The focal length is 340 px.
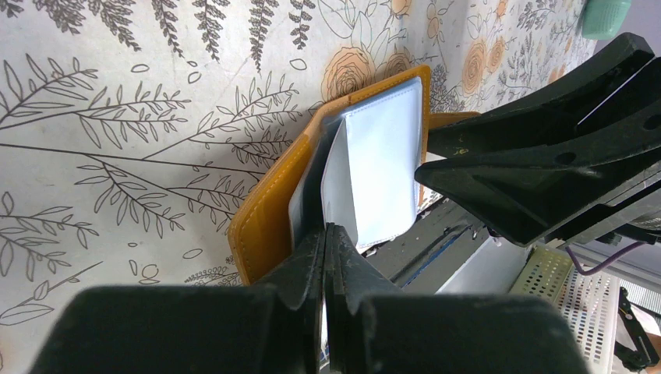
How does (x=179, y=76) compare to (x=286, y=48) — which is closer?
(x=179, y=76)

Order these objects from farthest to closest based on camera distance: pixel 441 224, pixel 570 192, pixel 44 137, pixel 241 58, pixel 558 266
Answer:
pixel 558 266
pixel 441 224
pixel 570 192
pixel 241 58
pixel 44 137

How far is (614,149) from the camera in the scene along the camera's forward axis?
0.473ft

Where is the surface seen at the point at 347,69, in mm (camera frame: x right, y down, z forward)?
(7, -59, 164)

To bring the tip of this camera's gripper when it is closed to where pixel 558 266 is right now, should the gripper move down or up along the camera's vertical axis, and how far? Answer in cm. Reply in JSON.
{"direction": "down", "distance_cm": 16.3}

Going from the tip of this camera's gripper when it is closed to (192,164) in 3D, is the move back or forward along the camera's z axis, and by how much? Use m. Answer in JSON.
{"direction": "back", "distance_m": 0.026}

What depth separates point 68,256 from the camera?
0.103 meters

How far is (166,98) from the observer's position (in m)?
0.109

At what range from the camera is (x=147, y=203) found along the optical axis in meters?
0.116

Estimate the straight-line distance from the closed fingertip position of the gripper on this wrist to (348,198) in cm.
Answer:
3.8

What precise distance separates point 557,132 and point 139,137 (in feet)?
0.711

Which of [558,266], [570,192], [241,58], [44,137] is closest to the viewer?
[44,137]

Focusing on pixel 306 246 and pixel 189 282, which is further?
pixel 189 282

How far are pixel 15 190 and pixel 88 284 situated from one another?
38 millimetres

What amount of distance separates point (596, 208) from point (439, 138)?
0.095m

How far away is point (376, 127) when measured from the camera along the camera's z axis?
17.5 cm

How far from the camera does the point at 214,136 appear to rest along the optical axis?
0.411 feet

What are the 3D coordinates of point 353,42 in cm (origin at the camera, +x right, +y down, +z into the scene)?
(1.0, -7.1, 16.0)

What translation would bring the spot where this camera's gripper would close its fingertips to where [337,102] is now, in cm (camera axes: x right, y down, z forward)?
(0.5, -6.1, 1.2)

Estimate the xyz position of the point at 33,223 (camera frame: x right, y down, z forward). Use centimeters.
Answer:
(-8.5, 0.9, 9.4)

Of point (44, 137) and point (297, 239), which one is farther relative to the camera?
point (297, 239)

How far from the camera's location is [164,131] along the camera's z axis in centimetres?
11.2

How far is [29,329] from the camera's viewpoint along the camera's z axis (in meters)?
0.102

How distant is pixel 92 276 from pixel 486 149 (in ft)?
0.716

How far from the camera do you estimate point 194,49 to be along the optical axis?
110 millimetres

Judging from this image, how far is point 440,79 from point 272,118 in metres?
0.143

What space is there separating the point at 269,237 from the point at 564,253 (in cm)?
93.2
